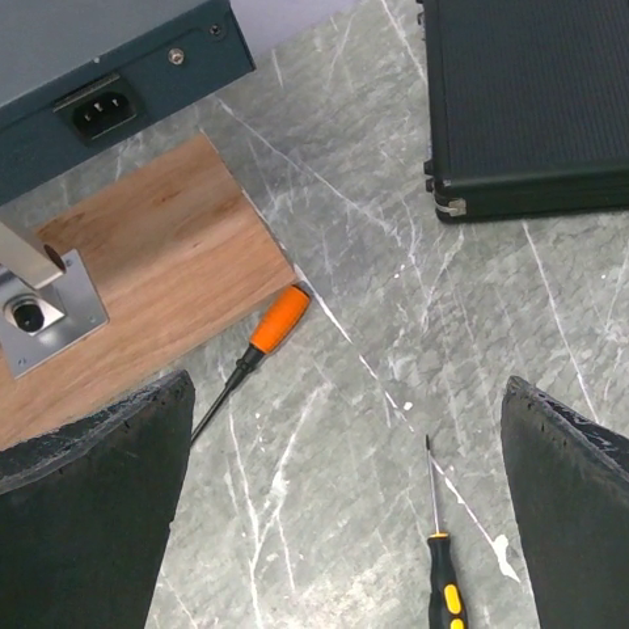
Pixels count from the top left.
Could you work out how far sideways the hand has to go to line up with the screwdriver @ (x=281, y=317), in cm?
left: 7.4
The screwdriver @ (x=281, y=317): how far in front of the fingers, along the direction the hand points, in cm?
23.0
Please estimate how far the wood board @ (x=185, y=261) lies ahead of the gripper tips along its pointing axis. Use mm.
303
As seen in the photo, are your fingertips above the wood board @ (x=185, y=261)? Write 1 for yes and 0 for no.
0
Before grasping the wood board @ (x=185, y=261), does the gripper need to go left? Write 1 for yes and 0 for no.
1
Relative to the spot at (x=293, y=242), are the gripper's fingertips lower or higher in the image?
lower
